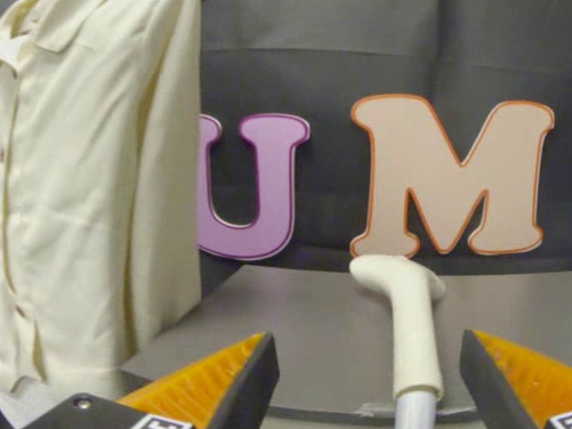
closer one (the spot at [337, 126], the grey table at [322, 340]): grey table at [322, 340]
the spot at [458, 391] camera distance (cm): 21
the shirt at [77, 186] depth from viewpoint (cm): 29
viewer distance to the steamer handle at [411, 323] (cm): 27
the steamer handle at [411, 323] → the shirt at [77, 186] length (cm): 30
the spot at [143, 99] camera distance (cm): 30
